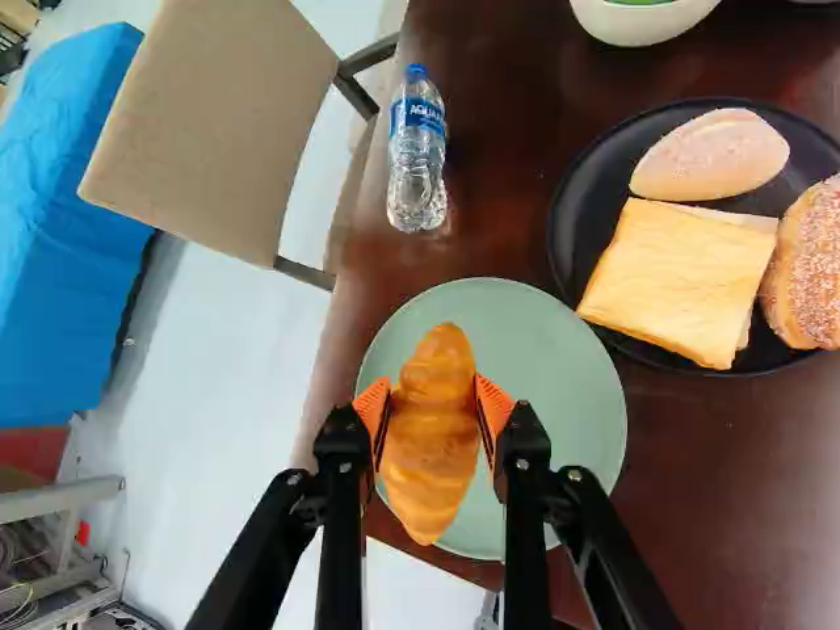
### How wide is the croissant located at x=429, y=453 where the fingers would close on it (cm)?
4.7

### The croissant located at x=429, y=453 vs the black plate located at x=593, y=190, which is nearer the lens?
croissant

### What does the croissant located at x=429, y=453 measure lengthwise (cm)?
12.0

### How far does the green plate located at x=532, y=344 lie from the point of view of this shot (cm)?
29.9

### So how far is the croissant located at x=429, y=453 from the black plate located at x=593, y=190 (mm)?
300

